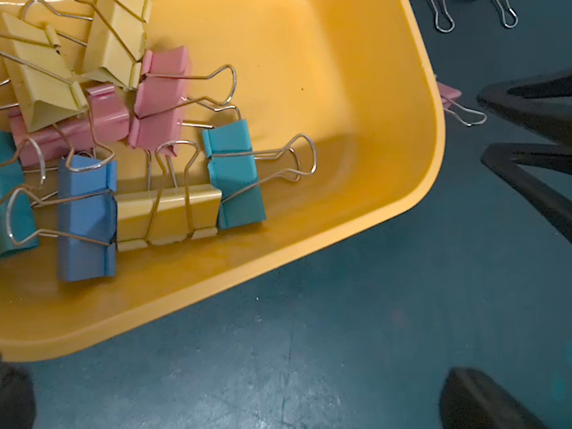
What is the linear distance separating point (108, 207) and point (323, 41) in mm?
164

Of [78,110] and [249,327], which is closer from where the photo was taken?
[78,110]

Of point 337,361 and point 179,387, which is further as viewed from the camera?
point 337,361

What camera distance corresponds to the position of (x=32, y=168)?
0.596ft

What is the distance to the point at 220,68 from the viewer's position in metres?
0.240

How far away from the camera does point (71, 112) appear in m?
0.180

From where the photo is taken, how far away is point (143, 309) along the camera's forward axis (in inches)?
6.02

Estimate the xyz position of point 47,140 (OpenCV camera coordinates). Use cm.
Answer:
(-10.5, -3.0, 18.0)

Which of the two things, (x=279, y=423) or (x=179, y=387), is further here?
(x=279, y=423)

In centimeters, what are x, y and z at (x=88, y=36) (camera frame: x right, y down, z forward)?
(-10.3, -8.7, 20.7)

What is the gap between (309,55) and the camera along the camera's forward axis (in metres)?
0.271

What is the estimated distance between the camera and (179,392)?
22.3cm

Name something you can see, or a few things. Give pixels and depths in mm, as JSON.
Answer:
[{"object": "yellow-orange storage box", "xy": [262, 25], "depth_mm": 257}]

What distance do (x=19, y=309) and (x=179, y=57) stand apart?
13.0cm

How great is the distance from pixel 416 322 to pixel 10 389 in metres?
0.250

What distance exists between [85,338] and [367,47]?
204 millimetres

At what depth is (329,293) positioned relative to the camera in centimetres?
26.8

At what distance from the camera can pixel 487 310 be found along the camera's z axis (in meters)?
0.327
